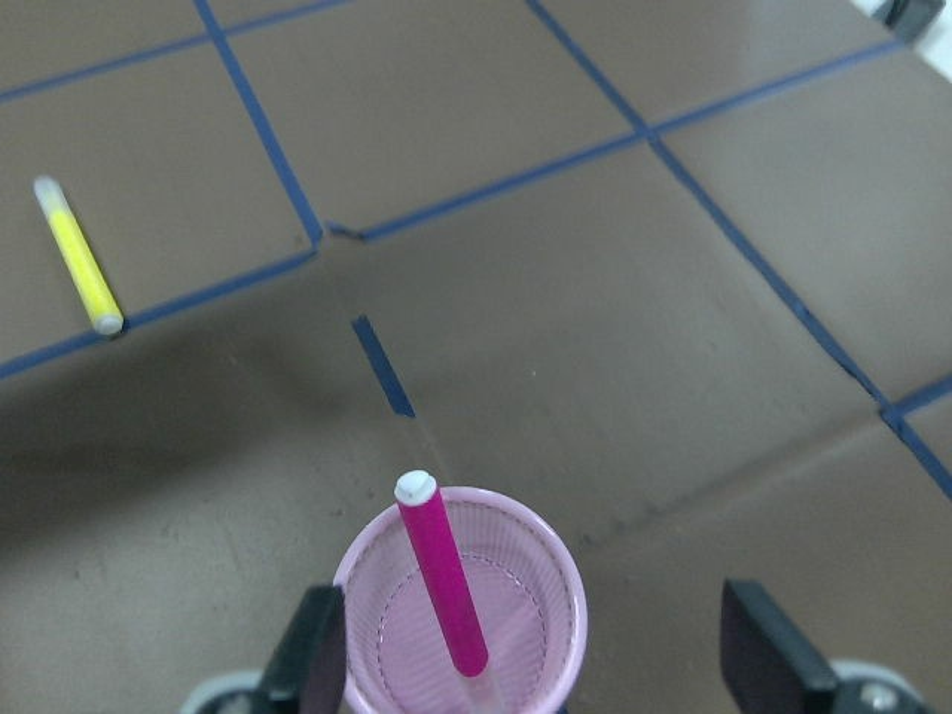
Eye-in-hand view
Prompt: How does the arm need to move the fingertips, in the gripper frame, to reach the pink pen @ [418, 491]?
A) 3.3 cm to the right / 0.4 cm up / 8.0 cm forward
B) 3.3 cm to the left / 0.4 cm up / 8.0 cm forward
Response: B

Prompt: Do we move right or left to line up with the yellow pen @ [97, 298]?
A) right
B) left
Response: B

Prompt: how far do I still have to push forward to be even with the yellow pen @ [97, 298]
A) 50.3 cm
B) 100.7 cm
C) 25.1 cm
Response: C

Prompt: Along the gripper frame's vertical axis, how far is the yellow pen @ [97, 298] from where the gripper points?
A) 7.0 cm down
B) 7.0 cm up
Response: B

